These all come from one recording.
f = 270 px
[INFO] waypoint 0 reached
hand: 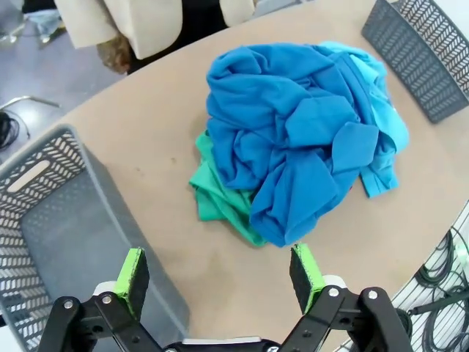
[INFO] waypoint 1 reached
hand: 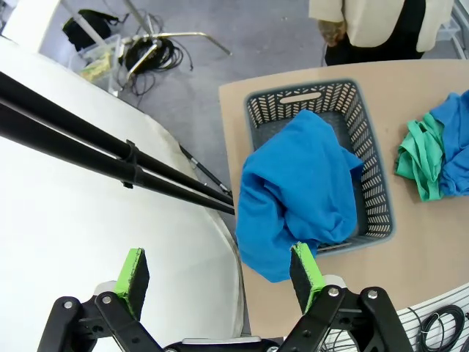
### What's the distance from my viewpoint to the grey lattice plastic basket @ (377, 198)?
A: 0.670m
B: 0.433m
B

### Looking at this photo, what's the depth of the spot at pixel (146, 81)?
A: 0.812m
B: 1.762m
B

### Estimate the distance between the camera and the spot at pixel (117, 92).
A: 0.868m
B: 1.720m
B

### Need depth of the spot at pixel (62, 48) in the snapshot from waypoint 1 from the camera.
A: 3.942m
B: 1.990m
B

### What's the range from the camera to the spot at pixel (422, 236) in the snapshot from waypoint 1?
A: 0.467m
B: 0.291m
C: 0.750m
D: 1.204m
A

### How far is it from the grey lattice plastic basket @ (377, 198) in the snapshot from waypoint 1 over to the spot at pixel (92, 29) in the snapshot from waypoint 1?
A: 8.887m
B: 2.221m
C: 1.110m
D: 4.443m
B

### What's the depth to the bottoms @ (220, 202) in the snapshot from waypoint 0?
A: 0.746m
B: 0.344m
B

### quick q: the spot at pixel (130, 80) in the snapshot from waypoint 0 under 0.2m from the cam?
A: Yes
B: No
B

